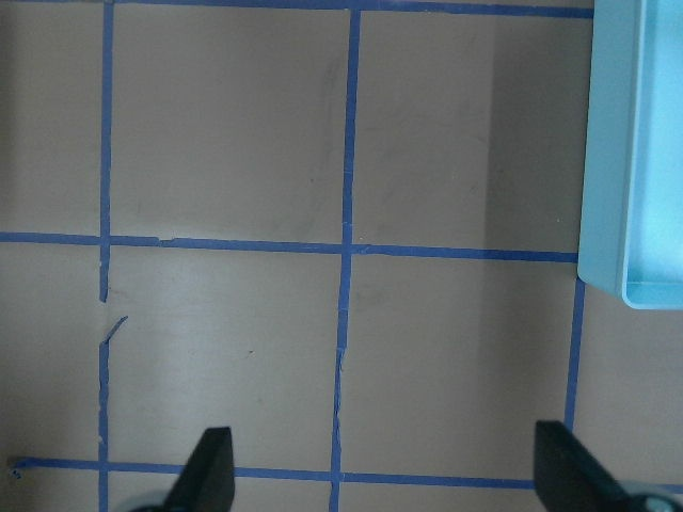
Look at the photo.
**Question:** does the gripper need to shift left to line up with the turquoise bin seen at (641,56)
Return a boolean.
**Answer:** false

**Question:** What is the remaining forward travel for the fingers to reach the turquoise bin seen at (641,56)?
**Answer:** 9.8 inches

**Question:** How much up or down, in tool terms, separates the jaws' aim from the turquoise bin seen at (641,56)?
**Answer:** 7.7 inches up

